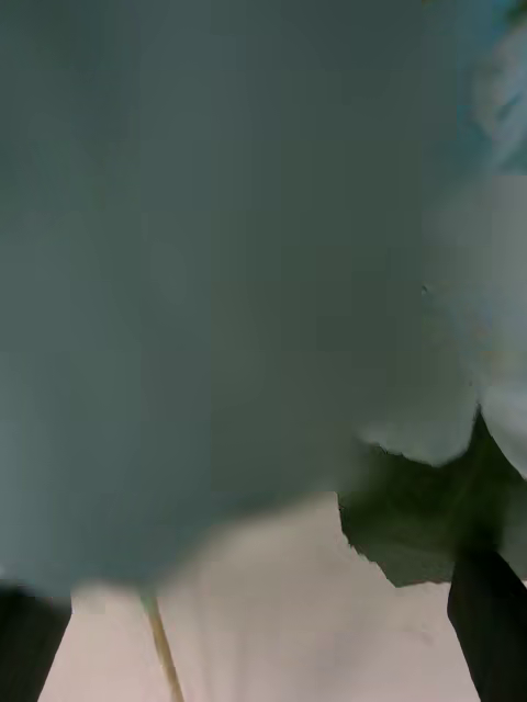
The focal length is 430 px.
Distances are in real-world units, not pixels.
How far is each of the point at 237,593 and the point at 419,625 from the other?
0.204ft

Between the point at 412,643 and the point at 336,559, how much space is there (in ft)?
0.14

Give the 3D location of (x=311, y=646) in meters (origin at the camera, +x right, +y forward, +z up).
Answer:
(0.017, 0.141, -0.098)

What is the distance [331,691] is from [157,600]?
0.07 m

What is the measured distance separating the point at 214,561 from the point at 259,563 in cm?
1.4

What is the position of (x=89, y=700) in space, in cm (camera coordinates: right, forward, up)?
(-5.6, 13.9, -11.4)

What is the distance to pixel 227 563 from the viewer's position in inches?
5.26

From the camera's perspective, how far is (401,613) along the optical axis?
0.14 metres

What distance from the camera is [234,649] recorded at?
0.456 ft

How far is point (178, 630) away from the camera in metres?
0.14

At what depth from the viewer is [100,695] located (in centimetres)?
13.9

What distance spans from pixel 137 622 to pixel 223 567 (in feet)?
0.11

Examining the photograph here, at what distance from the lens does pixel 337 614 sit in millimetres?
139

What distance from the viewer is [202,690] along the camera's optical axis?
0.14 metres

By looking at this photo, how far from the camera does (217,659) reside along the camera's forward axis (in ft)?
0.46

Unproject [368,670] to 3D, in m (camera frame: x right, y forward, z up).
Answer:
(0.036, 0.144, -0.108)

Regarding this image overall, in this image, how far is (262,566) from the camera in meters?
0.13
